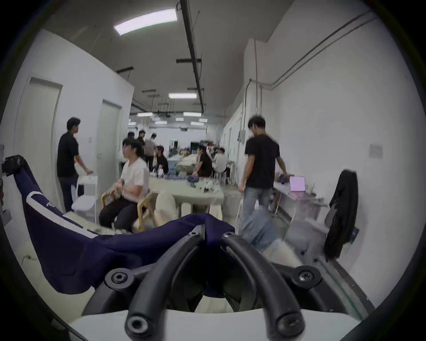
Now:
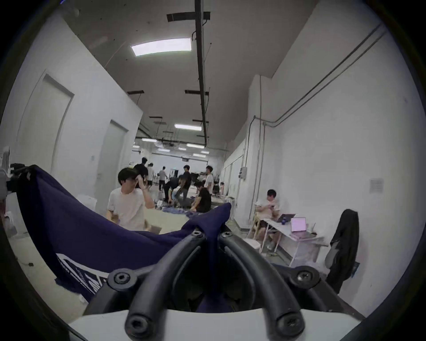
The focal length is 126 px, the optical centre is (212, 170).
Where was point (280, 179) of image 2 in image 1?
[279, 142]
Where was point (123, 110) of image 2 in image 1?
[114, 89]
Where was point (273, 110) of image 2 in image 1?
[269, 72]
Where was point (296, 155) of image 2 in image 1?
[294, 116]
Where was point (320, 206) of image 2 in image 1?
[320, 167]
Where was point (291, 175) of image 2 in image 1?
[289, 137]
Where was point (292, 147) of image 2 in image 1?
[290, 109]
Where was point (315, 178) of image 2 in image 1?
[313, 139]
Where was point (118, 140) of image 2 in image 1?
[113, 119]
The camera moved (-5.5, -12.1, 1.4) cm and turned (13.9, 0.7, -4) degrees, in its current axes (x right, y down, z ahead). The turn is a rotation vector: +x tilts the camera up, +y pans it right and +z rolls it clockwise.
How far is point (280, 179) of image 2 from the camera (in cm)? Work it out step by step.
In image 1: (279, 142)
Lens distortion: too large to triangulate
Depth ≈ 251.5 cm
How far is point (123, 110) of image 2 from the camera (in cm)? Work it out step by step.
In image 1: (114, 89)
Lens distortion: too large to triangulate
Depth ≈ 271.2 cm
